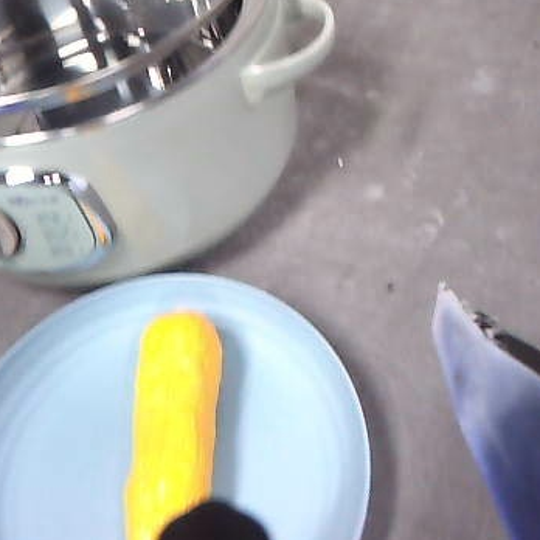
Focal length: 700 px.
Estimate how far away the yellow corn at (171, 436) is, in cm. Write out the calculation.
Real size ≈ 3.8 cm
Edge pixels: (134, 433), (213, 440)
Size in pixels = √((213 − 134)² + (440 − 433)²) = 79 px
Depth = focal length × real size ÷ size in pixels = 700 × 3.8 ÷ 79 = 33.7 cm
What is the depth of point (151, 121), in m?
0.33
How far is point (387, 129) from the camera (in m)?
0.47
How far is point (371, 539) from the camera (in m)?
0.30
